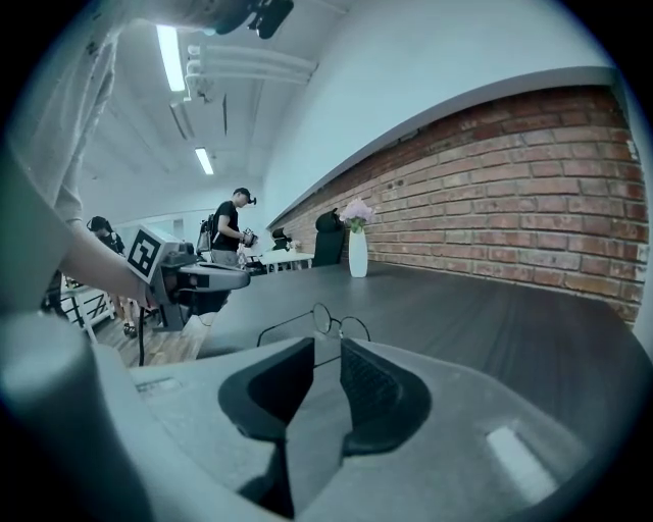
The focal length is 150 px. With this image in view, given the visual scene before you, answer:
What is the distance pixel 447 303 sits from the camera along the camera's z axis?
1.031 feet

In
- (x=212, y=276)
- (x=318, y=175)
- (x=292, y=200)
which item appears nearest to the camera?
(x=212, y=276)

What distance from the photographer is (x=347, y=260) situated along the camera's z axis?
119.3cm

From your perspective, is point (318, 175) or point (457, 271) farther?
point (318, 175)

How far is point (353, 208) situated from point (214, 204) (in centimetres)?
492.0

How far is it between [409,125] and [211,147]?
3.885 m

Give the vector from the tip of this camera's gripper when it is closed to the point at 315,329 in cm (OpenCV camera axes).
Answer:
(-1.8, 7.7, 16.8)

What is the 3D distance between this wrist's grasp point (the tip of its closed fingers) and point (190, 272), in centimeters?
20.4

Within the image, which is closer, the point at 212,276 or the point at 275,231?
the point at 212,276

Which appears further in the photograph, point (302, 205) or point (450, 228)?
point (302, 205)

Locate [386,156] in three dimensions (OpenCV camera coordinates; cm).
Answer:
(33.9, -62.1, 78.3)

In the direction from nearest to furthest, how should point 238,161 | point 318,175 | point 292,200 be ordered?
1. point 318,175
2. point 292,200
3. point 238,161

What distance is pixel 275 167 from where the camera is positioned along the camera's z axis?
2616mm

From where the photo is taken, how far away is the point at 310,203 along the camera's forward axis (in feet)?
5.854

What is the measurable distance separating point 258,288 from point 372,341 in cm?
48.6

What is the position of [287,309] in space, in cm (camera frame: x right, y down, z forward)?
(-10.5, 12.2, 36.7)

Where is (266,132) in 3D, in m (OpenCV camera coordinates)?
(-1.240, -2.565, 2.409)

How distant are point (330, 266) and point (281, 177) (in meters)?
2.154

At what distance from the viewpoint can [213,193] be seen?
3675 mm

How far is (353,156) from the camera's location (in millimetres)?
856

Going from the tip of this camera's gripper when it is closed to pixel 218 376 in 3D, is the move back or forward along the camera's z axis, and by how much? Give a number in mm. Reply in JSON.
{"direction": "back", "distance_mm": 62}

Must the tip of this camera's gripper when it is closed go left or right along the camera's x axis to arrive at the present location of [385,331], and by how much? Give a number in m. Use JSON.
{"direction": "right", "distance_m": 0.105}

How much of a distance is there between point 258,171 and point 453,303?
5128mm

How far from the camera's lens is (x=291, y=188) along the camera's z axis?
6.258 feet

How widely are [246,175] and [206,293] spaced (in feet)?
16.952

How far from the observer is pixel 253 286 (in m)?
0.579

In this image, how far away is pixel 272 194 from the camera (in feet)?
9.803
